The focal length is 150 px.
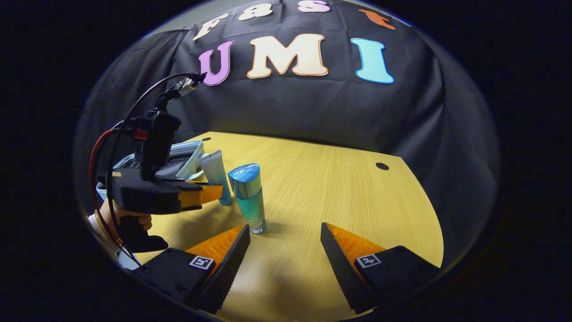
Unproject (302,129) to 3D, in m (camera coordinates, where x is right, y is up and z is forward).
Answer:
(0.077, 0.185, 0.634)

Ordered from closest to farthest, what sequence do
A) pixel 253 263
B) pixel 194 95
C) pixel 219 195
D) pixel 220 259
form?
pixel 220 259 → pixel 253 263 → pixel 219 195 → pixel 194 95

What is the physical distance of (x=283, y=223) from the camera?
258mm

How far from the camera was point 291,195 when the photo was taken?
0.34m

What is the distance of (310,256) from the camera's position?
0.19 meters

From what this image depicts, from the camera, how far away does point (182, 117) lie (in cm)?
82.0

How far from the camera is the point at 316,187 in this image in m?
0.36

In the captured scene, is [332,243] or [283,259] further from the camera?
[283,259]

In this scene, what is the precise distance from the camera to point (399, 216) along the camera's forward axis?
0.774 feet

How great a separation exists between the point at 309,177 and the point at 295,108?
1.230 feet

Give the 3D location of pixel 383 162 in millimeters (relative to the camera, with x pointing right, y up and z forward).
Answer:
(387, 14, 474)

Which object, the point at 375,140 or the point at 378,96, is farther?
the point at 375,140

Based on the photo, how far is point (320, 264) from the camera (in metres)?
0.17

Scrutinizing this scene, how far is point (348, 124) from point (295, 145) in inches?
10.06

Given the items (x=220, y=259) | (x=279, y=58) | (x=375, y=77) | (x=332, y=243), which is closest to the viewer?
(x=220, y=259)

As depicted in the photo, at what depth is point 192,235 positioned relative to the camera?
20.8 cm

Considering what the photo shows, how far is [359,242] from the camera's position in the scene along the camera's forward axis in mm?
97

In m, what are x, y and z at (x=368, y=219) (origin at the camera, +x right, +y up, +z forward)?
(0.175, -0.130, 0.250)

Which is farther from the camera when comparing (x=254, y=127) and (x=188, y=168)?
(x=254, y=127)

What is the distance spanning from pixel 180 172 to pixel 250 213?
0.23 m

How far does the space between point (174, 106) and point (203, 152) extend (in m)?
0.78

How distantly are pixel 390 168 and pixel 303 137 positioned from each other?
0.41 metres

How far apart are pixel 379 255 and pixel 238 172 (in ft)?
0.59
